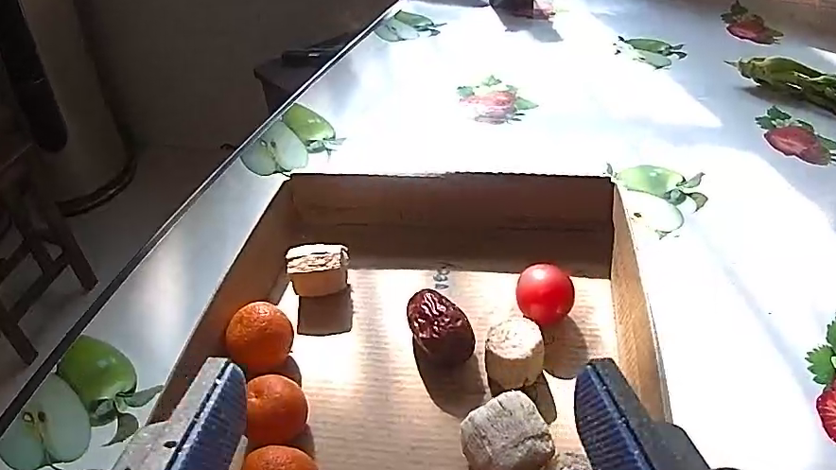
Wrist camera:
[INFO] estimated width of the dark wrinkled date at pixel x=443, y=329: 3cm
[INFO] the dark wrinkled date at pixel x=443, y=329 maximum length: 4cm
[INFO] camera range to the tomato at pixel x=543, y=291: 27cm
